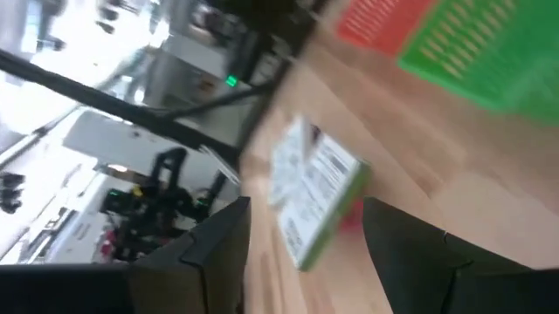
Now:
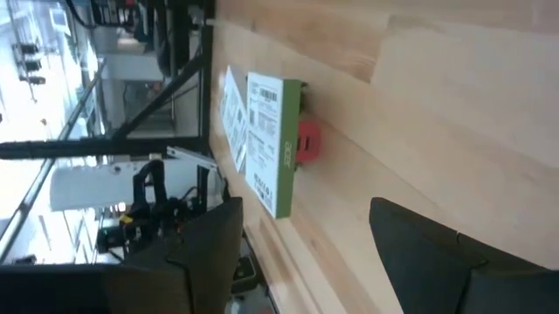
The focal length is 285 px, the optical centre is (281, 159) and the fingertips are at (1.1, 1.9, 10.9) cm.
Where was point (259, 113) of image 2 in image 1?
[322, 175]
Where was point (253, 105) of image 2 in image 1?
[318, 163]
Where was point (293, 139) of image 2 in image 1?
[343, 210]
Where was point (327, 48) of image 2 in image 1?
[400, 146]
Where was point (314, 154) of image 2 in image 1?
[353, 231]
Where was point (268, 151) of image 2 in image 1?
[317, 210]
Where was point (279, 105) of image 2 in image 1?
[346, 181]
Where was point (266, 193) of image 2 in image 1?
[296, 241]
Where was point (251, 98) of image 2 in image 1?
[319, 157]
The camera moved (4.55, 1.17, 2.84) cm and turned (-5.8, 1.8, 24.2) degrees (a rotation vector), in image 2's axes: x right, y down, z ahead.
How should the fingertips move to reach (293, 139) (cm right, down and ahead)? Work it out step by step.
Match in image 1: (343, 210)
Lens distortion: small
Without the rotation = (343, 210) rotated by (5.8, -1.8, -24.2) degrees = (343, 154)
Parallax in x = 343 - 293 = 50 px
Pixels from centre = 343 - 281 = 62 px
Depth = (focal length * move right - pixels from centre * move ahead) / parallax = (285 * 4.55 - 62 * 2.84) / 50 = (1296.75 - 176.08) / 50 = 1120.67 / 50 = 22.4 cm
Right of the camera = (x - centre x) * depth / focal length = (293 - 281) * 22.4 / 285 = 0.9 cm
Down from the camera = (y - centre y) * depth / focal length = (139 - 159) * 22.4 / 285 = -1.6 cm
From the fingertips = (right, down, depth) - fingertips = (0.9, -1.6, 22.4) - (1.1, 1.9, 10.9) = (-0.2, -3.5, 11.5) cm
Would the fingertips close on that exact spot? no
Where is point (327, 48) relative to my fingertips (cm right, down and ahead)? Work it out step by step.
Match in image 1: (400, 146)
Lens distortion: small
Without the rotation = (400, 146) rotated by (5.8, -1.8, -24.2) degrees = (370, 72)
Parallax in x = 370 - 327 = 43 px
Pixels from centre = 370 - 281 = 89 px
Depth = (focal length * move right - pixels from centre * move ahead) / parallax = (285 * 4.55 - 89 * 2.84) / 43 = (1296.75 - 252.76) / 43 = 1043.99 / 43 = 24.3 cm
Right of the camera = (x - centre x) * depth / focal length = (327 - 281) * 24.3 / 285 = 3.9 cm
Down from the camera = (y - centre y) * depth / focal length = (48 - 159) * 24.3 / 285 = -9.5 cm
From the fingertips = (right, down, depth) - fingertips = (3.9, -9.5, 24.3) - (1.1, 1.9, 10.9) = (2.8, -11.4, 13.4) cm
Would the fingertips close on that exact spot? no
